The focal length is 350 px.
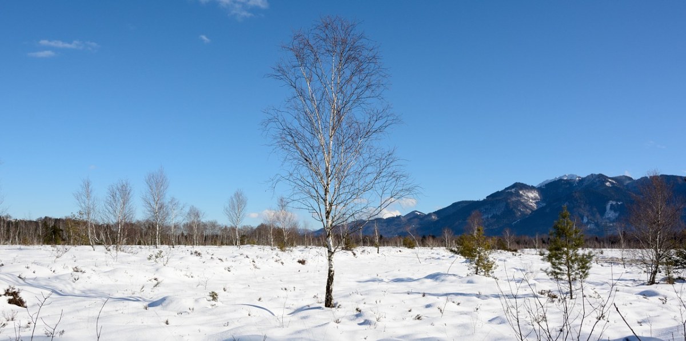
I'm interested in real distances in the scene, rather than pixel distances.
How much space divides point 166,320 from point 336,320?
12.3 ft

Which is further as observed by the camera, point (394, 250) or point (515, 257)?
point (394, 250)

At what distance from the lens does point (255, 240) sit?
6241cm

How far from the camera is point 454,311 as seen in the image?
32.7 feet

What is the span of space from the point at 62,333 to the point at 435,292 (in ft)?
37.9

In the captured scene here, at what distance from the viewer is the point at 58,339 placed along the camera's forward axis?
20.4 feet

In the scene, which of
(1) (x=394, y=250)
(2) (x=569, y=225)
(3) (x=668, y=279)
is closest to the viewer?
(2) (x=569, y=225)

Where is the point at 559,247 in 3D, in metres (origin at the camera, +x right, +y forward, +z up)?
(8.03, 13.09, -2.86)

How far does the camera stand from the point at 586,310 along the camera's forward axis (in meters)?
10.8

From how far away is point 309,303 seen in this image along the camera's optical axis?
11.2 metres

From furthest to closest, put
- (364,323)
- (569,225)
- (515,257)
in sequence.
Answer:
(515,257) → (569,225) → (364,323)

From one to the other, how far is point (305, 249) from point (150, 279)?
89.0 ft

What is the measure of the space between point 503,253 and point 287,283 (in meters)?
35.4

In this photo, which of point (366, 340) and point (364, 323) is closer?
point (366, 340)

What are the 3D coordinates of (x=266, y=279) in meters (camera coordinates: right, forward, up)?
(-3.82, 17.55, -5.39)

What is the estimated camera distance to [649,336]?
24.6 feet

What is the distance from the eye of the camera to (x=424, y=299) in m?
12.1

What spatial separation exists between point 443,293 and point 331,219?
21.8 ft

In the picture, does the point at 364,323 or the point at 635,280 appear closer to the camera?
the point at 364,323

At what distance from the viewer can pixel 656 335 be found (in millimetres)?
7664

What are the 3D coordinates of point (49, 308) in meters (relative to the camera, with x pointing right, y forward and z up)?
(-7.49, 9.02, -3.52)

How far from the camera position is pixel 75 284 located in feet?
41.8

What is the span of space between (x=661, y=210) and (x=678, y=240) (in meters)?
2.23
